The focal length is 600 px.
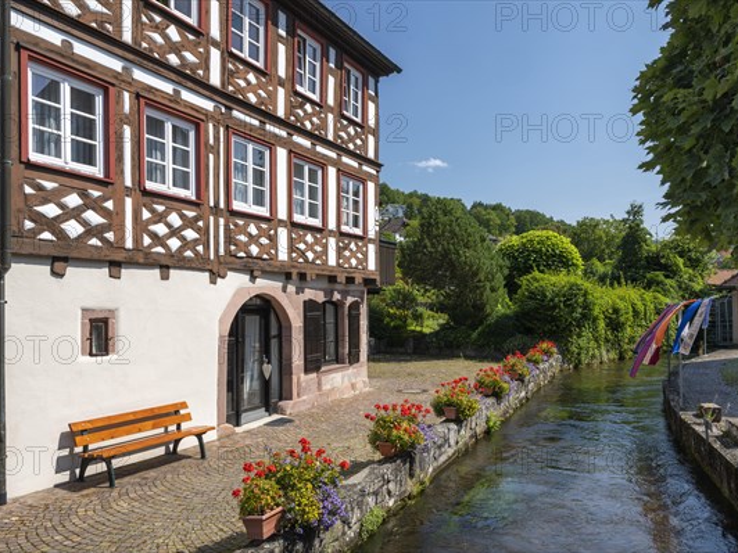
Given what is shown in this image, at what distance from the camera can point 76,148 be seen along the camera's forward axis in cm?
892

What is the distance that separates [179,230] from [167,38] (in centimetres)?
336

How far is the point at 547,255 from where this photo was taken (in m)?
37.9

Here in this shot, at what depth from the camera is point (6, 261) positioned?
25.1 ft

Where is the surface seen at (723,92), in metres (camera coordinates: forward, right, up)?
(5.20, 3.00, 1.56)

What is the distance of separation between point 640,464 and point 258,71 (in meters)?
11.1

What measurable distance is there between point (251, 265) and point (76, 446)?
5.23 m

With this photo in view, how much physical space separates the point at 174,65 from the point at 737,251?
29.9 feet

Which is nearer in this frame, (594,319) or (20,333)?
(20,333)

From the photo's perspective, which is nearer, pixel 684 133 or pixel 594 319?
pixel 684 133

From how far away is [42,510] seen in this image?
7314 millimetres

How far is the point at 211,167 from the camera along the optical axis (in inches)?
452

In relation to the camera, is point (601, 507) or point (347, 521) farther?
point (601, 507)

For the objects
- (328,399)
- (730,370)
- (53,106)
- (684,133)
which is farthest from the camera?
(730,370)

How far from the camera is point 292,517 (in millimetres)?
6072

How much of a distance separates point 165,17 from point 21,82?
3244mm

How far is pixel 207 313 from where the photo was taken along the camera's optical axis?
1144cm

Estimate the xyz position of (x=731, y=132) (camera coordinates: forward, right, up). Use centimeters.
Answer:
(550, 325, 129)

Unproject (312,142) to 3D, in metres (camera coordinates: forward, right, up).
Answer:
(14.87, -1.39, 3.32)

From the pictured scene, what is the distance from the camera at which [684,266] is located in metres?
40.4

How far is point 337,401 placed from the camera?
1593 centimetres

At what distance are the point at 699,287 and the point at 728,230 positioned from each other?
38.4 m

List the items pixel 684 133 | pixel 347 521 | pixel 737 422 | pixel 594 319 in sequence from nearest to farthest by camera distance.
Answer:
1. pixel 684 133
2. pixel 347 521
3. pixel 737 422
4. pixel 594 319
